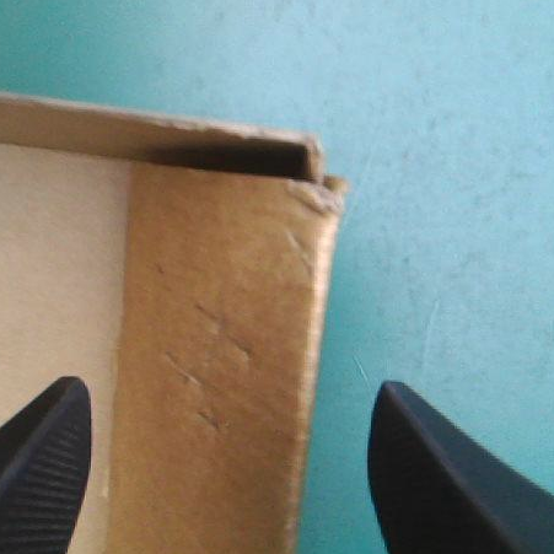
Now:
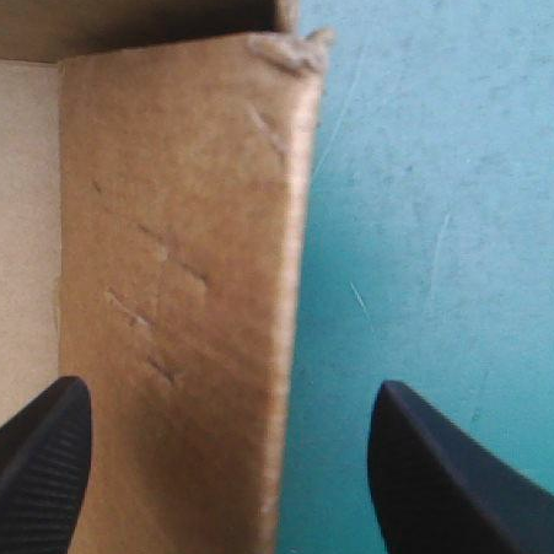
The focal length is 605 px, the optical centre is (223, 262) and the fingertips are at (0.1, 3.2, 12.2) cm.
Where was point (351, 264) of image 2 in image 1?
[355, 340]
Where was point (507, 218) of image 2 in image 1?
[489, 306]
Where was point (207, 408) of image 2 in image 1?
[246, 450]
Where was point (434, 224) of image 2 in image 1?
[426, 308]
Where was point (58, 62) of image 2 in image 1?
[127, 162]
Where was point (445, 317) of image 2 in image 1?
[435, 390]
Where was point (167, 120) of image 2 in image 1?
[223, 229]
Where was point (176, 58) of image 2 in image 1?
[231, 185]
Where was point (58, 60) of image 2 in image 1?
[127, 161]
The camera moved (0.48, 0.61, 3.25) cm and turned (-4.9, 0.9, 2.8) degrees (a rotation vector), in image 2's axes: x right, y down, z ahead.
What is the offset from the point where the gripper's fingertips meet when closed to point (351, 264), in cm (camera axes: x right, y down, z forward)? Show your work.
Match in image 1: (355, 340)
Lens distortion: small
Corrected for the turn = (355, 340) rotated by (4.9, -0.9, -2.8) degrees = (347, 281)
Parallax in y = 281 - 264 = 17 px
Pixels from centre = 281 - 262 = 19 px
Depth = (focal length * move down - pixels from centre * move ahead) / parallax = (605 * 0.61 - 19 * 3.25) / 17 = (369.05 - 61.75) / 17 = 307.3 / 17 = 18.1 cm
Right of the camera = (x - centre x) * depth / focal length = (351 - 223) * 18.1 / 605 = 3.8 cm
Down from the camera = (y - centre y) * depth / focal length = (264 - 262) * 18.1 / 605 = 0.1 cm
From the fingertips = (right, down, depth) - fingertips = (3.8, 0.1, 18.1) - (0.1, 3.2, 12.2) = (3.7, -3.1, 5.9) cm
Between the fingers? no
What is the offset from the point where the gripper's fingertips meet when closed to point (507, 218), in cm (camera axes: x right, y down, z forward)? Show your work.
Match in image 1: (489, 306)
Lens distortion: small
Corrected for the turn = (489, 306) rotated by (4.9, -0.9, -2.8) degrees = (478, 241)
Parallax in x = 478 - 507 = -29 px
Pixels from centre = 478 - 223 = 255 px
Depth = (focal length * move right - pixels from centre * move ahead) / parallax = (605 * 0.48 - 255 * 3.25) / (-29) = (290.4 - 828.75) / (-29) = -538.35 / (-29) = 18.6 cm
Right of the camera = (x - centre x) * depth / focal length = (507 - 223) * 18.6 / 605 = 8.7 cm
Down from the camera = (y - centre y) * depth / focal length = (218 - 262) * 18.6 / 605 = -1.4 cm
From the fingertips = (right, down, depth) - fingertips = (8.7, -1.4, 18.6) - (0.1, 3.2, 12.2) = (8.6, -4.6, 6.4) cm
Between the fingers? no
